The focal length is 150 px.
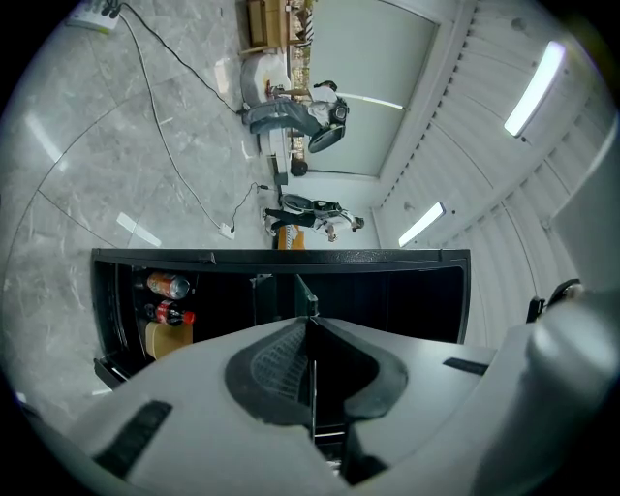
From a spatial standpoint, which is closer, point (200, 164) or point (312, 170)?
point (200, 164)

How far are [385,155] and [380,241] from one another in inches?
82.84

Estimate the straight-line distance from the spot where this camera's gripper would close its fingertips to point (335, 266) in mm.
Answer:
97

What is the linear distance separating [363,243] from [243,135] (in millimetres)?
3305

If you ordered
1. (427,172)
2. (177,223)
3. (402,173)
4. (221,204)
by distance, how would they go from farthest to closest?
1. (402,173)
2. (427,172)
3. (221,204)
4. (177,223)

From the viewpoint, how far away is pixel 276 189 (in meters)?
3.312

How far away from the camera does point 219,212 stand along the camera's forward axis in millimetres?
1051

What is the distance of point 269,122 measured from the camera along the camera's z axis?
1409 mm

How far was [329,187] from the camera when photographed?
3.395 m

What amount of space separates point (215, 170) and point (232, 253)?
1.134 metres

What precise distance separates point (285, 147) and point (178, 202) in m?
2.355

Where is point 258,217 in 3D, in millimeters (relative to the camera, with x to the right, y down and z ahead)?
(-744, -432, 2027)

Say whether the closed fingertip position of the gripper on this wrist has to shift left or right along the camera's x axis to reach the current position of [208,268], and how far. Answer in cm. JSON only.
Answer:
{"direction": "left", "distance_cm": 15.8}

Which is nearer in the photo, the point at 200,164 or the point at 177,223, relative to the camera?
the point at 177,223

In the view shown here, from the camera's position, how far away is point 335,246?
137.72 inches

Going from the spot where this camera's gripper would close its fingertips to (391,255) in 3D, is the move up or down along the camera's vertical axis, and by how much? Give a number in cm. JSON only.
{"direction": "up", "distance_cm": 4.1}

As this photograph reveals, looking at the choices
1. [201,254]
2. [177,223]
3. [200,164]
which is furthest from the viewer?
[200,164]

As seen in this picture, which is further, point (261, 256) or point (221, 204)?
point (221, 204)

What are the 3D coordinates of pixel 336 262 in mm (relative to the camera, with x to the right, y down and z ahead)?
(38, 21, 201)

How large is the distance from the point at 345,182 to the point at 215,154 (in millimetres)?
2945

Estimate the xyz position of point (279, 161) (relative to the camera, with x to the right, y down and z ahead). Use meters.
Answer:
(-0.625, -1.786, 2.748)

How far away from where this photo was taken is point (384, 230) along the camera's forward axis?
3.727 meters

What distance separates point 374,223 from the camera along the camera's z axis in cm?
385.6

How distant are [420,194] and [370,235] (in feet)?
5.399

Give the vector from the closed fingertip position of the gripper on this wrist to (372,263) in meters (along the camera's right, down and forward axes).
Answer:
(0.083, -0.030, 0.093)

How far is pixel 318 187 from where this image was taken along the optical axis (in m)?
3.409

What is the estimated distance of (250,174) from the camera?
1.661 metres
